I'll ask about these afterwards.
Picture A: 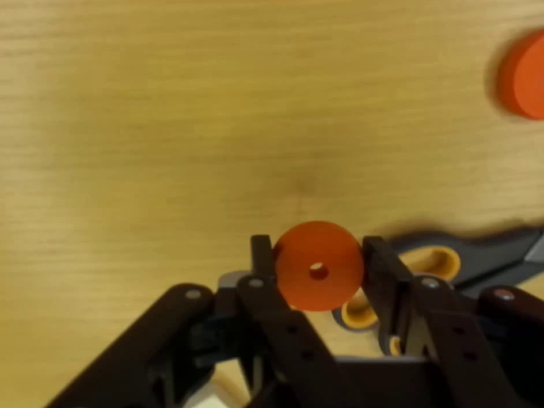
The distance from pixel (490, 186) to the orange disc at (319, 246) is 9.7 cm.
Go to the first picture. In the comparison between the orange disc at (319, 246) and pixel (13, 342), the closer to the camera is the orange disc at (319, 246).
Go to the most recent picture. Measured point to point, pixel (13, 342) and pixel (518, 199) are 27.0 cm apart.
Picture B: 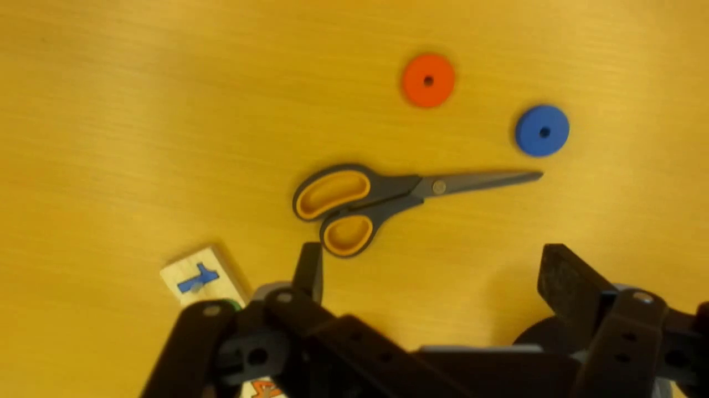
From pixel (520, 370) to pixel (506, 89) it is 25.4 cm.
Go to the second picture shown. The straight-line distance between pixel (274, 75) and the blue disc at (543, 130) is 20.6 cm.
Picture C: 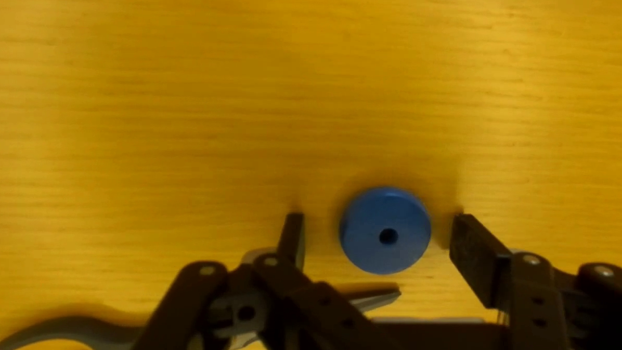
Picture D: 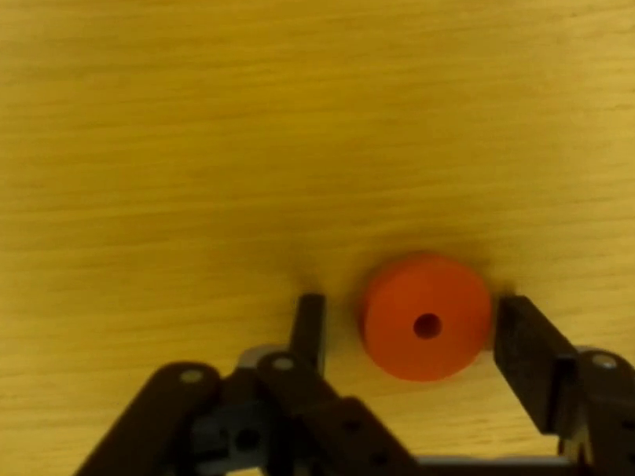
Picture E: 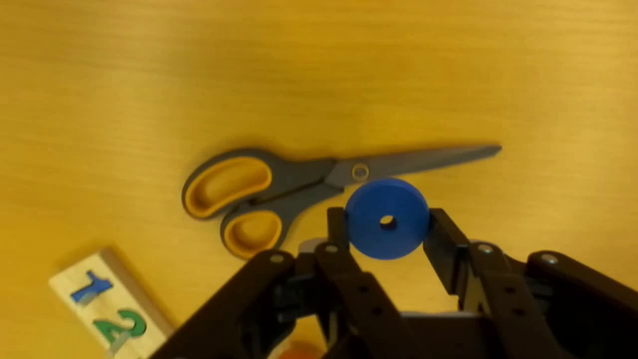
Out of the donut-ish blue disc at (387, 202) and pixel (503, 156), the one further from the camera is pixel (503, 156).
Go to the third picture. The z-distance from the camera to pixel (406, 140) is 15.3 cm.
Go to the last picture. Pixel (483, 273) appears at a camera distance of 10.4 cm.
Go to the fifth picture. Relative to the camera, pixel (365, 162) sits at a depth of 21.8 cm.
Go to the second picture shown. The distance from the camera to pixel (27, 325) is 38.8 cm.
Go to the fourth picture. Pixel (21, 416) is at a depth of 16.8 cm.
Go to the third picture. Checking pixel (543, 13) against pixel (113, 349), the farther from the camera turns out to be pixel (113, 349).
